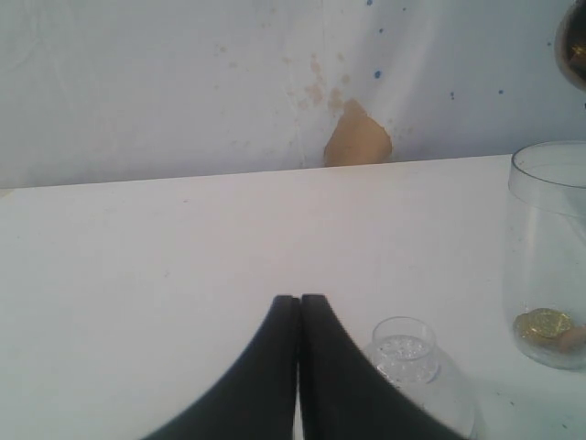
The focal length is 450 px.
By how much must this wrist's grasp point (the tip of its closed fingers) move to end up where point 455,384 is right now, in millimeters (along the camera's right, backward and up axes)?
(110, -190, -94)

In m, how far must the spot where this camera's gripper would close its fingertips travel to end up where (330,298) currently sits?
0.32

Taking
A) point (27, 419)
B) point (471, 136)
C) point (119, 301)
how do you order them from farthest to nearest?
point (471, 136), point (119, 301), point (27, 419)

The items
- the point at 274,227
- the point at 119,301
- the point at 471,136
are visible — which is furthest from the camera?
the point at 471,136

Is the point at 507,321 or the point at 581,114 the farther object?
the point at 581,114

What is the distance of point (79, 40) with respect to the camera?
2.076ft

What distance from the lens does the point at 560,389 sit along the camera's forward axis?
31.9 cm

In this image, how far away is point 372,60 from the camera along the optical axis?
2.063 feet

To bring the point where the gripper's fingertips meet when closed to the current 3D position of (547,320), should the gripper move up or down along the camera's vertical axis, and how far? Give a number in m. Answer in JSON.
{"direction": "down", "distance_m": 0.054}

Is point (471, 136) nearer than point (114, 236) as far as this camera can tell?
No

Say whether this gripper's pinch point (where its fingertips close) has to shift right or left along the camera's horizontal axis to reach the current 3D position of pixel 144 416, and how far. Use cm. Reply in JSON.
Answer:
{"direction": "left", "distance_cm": 10.8}

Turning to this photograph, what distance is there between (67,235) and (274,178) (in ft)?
0.96

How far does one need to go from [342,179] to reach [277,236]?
171mm

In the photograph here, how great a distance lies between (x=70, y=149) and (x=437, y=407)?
2.180ft

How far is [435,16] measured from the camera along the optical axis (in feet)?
1.94

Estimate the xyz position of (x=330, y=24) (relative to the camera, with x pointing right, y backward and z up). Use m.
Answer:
(0.053, -0.605, 0.234)

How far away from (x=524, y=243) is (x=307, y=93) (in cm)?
41.8

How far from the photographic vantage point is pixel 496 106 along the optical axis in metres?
0.65

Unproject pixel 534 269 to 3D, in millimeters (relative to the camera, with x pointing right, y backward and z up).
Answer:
(167, -313, -48)

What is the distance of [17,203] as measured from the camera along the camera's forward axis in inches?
27.05

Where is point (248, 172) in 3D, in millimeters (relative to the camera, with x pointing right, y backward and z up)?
(-69, -729, 43)

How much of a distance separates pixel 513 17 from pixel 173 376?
1.893ft

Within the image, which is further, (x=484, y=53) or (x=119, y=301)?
(x=484, y=53)

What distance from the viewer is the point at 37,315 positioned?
445 millimetres

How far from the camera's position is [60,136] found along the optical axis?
2.354ft

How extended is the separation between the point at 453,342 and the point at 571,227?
0.13 meters

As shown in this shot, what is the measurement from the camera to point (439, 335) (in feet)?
1.23
